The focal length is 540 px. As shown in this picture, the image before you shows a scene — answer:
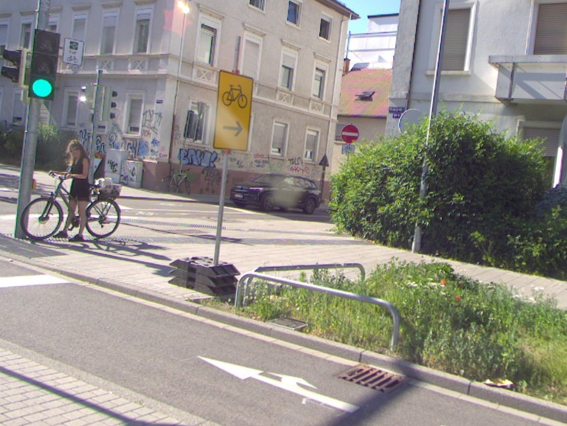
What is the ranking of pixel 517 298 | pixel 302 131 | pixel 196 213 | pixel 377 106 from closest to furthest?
1. pixel 517 298
2. pixel 196 213
3. pixel 302 131
4. pixel 377 106

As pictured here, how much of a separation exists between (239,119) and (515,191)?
766 centimetres

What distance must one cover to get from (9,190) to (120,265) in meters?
12.9

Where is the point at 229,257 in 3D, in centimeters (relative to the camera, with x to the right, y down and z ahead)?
(-91, 73, 965)

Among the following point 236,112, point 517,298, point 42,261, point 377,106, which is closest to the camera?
point 236,112

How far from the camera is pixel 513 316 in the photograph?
20.1ft

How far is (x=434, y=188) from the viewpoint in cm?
1205

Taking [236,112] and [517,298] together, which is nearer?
[236,112]

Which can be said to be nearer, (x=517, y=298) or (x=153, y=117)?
(x=517, y=298)

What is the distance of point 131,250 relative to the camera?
9.71 metres

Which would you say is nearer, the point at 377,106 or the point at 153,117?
the point at 153,117

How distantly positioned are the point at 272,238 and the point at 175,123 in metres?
14.6

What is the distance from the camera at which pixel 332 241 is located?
1323cm

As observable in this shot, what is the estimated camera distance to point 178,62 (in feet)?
83.8

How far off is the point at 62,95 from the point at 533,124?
79.7 feet

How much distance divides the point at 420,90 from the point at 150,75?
13.6m

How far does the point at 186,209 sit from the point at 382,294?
1405 centimetres

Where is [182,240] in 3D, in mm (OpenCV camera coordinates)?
(-2008, 523, 11425)

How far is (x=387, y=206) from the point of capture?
12.7 m

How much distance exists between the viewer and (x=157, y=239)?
11.3m

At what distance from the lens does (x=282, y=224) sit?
18.8 m

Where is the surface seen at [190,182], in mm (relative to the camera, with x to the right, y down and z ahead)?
(-4474, -1435, 27381)

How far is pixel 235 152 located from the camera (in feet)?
22.2
